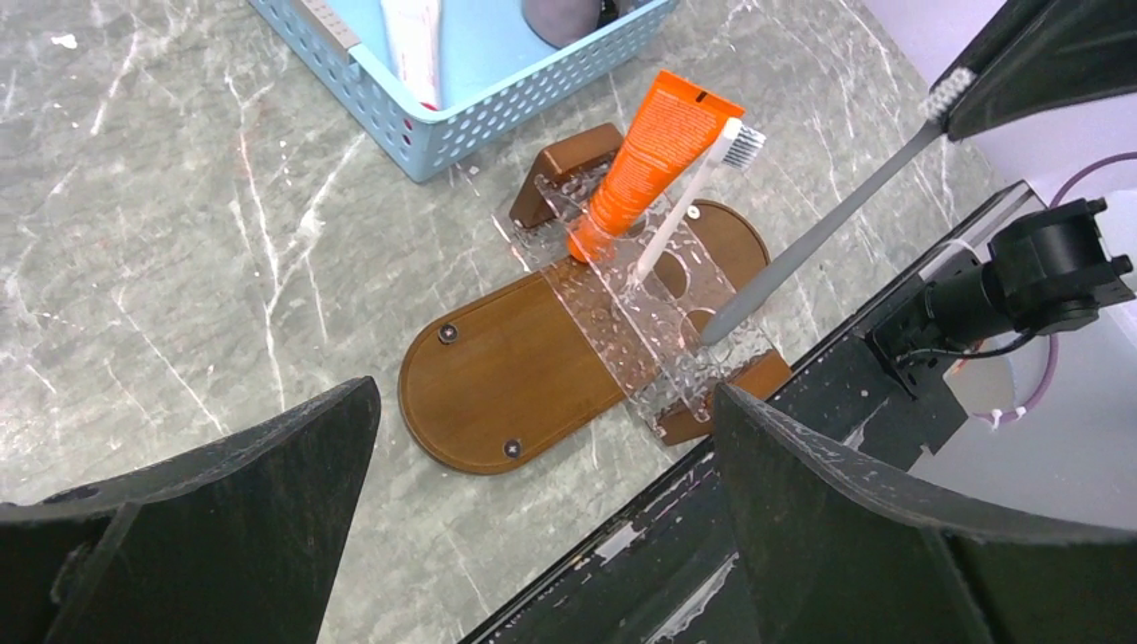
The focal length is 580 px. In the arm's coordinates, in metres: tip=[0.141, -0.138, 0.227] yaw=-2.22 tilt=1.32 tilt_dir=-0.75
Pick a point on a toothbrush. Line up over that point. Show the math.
Toothbrush: at (736, 146)
Going straight down, the gripper lands at: (423, 495)
Offset right in the image ≈ 0.083 m
Offset up in the image ≈ 0.117 m
Image right, in the arm's axes = (cos(yaw), sin(yaw)) = (cos(-2.22), sin(-2.22)) = (-0.605, -0.797)
Image up, in the arm's axes = (-sin(yaw), cos(yaw)) = (0.797, -0.605)
Move = offset right · image right + offset up · image up = 0.083 · (-0.605, -0.797) + 0.117 · (0.797, -0.605) = (0.043, -0.137) m
Target = tip + move = (0.141, -0.138) + (0.043, -0.137) = (0.184, -0.275) m
Length of the move = √(0.043² + (-0.137)²) = 0.144 m
Already lined up (within 0.02 m)? 0.144 ≥ 0.02, so no
